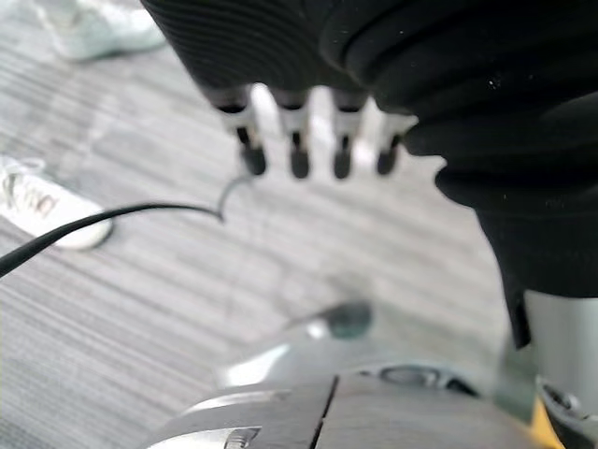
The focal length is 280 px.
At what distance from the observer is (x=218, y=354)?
48.5 centimetres

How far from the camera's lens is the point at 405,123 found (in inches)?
6.26

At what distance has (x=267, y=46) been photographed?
10.0cm

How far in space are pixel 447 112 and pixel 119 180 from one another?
0.637 m

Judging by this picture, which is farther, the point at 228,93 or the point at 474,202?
the point at 228,93

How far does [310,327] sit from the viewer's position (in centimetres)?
51.2

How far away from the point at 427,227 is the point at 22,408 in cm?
76.6

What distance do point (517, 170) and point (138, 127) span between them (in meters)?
0.700

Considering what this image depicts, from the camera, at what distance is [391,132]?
0.169 m

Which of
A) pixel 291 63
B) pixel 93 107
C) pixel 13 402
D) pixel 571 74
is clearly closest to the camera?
pixel 571 74

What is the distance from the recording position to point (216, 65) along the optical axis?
109 mm

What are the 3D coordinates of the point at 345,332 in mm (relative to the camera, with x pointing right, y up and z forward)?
(72, -184, 514)

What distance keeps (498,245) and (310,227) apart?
1.609ft

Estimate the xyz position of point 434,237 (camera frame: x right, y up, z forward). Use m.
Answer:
(0.266, -0.010, 0.577)

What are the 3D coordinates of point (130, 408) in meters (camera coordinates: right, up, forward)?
(-0.280, -0.280, 0.445)

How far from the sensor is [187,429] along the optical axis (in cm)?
17.2

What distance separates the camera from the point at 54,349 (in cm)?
45.7

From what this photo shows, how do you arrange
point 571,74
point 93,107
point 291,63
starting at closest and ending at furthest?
point 571,74, point 291,63, point 93,107

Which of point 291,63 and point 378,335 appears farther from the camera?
point 378,335

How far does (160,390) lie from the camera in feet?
1.498

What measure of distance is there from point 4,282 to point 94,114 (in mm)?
366

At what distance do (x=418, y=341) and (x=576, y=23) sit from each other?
539 millimetres
